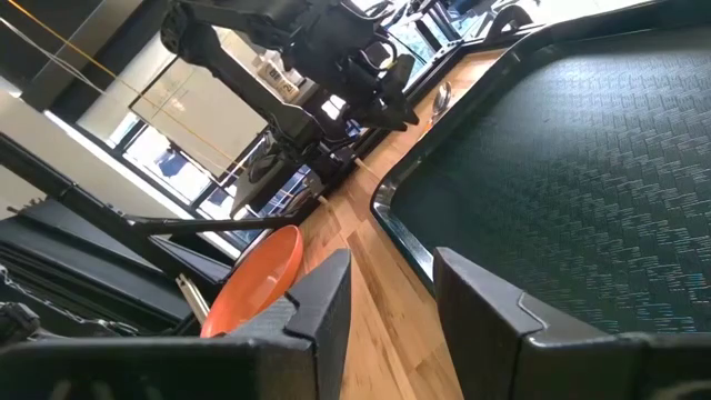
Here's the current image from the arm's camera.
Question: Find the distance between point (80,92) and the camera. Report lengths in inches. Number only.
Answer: 119.3

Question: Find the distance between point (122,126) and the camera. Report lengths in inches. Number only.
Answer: 125.0

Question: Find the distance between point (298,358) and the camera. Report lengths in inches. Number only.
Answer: 1.9

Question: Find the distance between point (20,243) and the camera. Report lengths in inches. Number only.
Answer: 66.9

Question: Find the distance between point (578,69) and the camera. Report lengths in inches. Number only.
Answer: 16.0

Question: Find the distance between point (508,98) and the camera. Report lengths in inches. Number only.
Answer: 18.7

